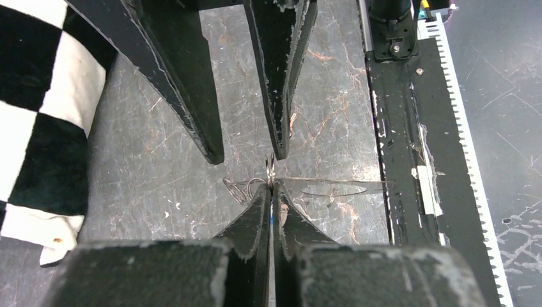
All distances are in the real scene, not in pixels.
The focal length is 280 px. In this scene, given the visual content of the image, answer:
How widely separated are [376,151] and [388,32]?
20.7 centimetres

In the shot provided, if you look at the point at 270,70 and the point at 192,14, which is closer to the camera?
the point at 270,70

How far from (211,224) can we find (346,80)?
1.074ft

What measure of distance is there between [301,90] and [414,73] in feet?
0.60

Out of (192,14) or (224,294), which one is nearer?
(224,294)

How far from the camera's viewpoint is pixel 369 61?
470 mm

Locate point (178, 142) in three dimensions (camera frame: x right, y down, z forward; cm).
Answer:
(-17.6, -2.1, 50.2)

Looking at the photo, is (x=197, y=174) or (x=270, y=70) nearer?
(x=270, y=70)

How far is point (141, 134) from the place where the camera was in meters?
0.53

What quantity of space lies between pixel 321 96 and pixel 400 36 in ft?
0.53

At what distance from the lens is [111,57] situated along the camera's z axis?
57.8 cm

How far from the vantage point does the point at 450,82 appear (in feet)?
1.41

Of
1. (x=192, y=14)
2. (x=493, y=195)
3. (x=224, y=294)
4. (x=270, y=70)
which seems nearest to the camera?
(x=224, y=294)

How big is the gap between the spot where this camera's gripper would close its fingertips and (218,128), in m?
0.04

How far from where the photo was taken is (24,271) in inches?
19.28

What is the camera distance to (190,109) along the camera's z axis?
0.378 ft

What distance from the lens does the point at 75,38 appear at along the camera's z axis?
473mm

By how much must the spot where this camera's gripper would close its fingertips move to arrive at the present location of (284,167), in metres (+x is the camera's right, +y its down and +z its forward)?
(0.016, 0.002, 0.298)

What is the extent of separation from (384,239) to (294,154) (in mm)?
182

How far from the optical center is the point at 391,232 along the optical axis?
0.39 meters

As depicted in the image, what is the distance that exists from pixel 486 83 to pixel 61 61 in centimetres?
67.2

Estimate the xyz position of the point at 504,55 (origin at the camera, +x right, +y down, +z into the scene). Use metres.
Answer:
(0.355, -0.152, 0.423)

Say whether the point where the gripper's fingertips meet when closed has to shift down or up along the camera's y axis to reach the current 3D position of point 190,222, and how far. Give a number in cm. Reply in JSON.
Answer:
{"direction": "down", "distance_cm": 9.3}

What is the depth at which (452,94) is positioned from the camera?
0.42m

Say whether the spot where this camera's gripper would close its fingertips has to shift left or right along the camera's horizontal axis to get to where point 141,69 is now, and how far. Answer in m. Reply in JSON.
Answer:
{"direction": "left", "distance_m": 0.047}

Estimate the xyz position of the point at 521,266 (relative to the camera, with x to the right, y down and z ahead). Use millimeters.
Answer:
(307, 139, 341)

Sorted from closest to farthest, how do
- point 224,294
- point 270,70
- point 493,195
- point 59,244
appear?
point 224,294 < point 270,70 < point 493,195 < point 59,244
